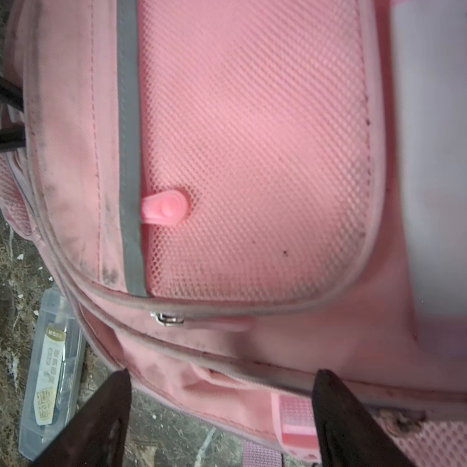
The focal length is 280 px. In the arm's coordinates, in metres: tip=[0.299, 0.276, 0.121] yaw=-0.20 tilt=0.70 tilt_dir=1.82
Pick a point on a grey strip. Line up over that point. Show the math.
Grey strip: at (129, 136)
Going straight down, the gripper lands at: (237, 363)
Error right in the picture ≈ -0.040 m
Error up in the picture ≈ 0.089 m
Picture right, in the arm's axes = (cos(yaw), sin(yaw)) = (cos(-0.20), sin(-0.20)) = (0.980, -0.199)
Picture up, in the arm's axes = (-sin(yaw), cos(yaw)) = (0.199, 0.980)
Move = error right × picture right + error up × picture up = -0.040 × (0.980, -0.199) + 0.089 × (0.199, 0.980) = (-0.021, 0.095) m
Goal = tip + move = (0.299, 0.276) + (-0.021, 0.095) = (0.278, 0.371) m
Distance to move = √((-0.021)² + 0.095²) = 0.097 m
Lined up to begin with (within 0.02 m)? 0.097 ≥ 0.02, so no
